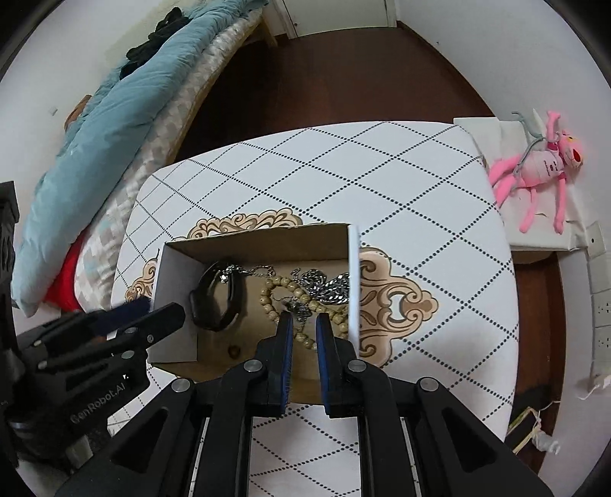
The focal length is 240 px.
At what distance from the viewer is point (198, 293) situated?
224 mm

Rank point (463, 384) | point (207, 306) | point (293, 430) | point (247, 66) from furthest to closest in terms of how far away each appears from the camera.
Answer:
point (247, 66) > point (207, 306) > point (293, 430) > point (463, 384)

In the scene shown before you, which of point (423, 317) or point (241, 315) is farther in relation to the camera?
point (241, 315)

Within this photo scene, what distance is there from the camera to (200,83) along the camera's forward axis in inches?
21.37

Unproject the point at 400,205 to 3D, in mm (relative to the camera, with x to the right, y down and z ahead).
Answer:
(99, -56, 224)

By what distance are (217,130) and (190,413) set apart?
133.5 cm

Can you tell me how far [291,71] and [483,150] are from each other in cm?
122.8

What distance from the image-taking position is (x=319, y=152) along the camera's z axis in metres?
0.271

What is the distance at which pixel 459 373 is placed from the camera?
0.528 feet

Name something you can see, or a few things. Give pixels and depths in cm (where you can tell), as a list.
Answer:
- open cardboard box [172,275]: 20.8 cm
- table [420,213]: 21.5 cm
- black band [210,306]
- tan bead bracelet [282,298]
- pink plush toy [542,168]

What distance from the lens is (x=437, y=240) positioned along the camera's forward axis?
0.203 m

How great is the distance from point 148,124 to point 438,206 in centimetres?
61.2

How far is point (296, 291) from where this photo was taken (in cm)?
21.5

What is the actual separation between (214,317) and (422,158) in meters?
0.295

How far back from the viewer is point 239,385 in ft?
0.220

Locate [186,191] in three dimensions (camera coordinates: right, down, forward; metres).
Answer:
(-0.179, -0.104, 0.318)

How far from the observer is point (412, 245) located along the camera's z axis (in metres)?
0.209
